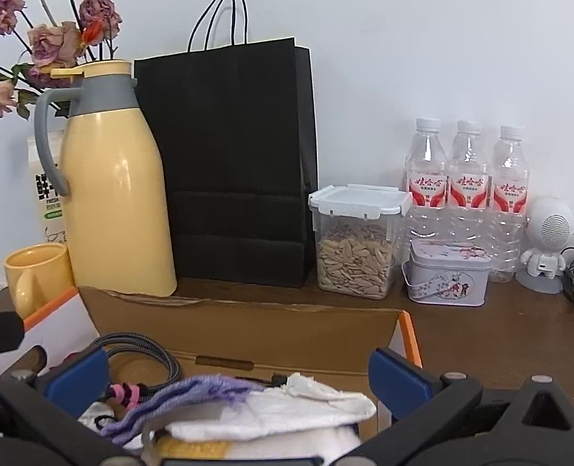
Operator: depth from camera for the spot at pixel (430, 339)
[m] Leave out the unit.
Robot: 0.412
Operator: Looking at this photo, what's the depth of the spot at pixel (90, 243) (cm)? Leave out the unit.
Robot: 44.0
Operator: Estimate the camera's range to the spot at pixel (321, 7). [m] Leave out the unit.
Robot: 0.539
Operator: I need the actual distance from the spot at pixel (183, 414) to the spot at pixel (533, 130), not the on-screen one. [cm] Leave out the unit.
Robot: 59.9
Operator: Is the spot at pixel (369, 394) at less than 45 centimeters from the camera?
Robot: Yep.
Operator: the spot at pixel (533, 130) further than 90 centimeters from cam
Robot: Nope.
